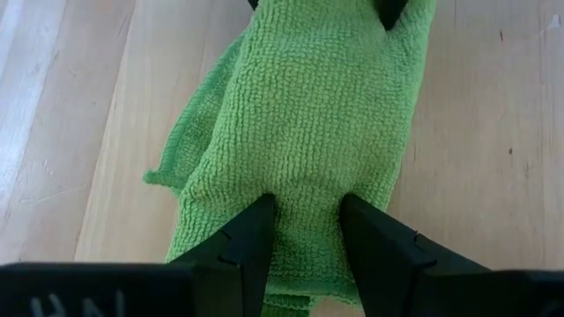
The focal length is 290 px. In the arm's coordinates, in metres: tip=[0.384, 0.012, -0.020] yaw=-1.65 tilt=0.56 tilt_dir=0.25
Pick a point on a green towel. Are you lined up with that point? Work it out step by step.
Green towel: pixel (291, 130)
Going straight down, the gripper lands at: (311, 211)
Offset right in the picture ≈ -0.005 m
Offset up in the picture ≈ 0.029 m
Picture right, in the arm's axes = (cos(yaw), sin(yaw)) = (cos(-1.65), sin(-1.65)) = (-0.079, -0.997)
Picture up, in the arm's axes = (-sin(yaw), cos(yaw)) = (0.997, -0.079)
Move = offset right · picture right + offset up · picture up = -0.005 · (-0.079, -0.997) + 0.029 · (0.997, -0.079) = (0.029, 0.003) m
New position = tip + move = (0.384, 0.012) + (0.029, 0.003) = (0.413, 0.015) m
Distance to move = √(0.029² + 0.003²) = 0.029 m
Lined up (within 0.02 m)? 0.029 ≥ 0.02, so no
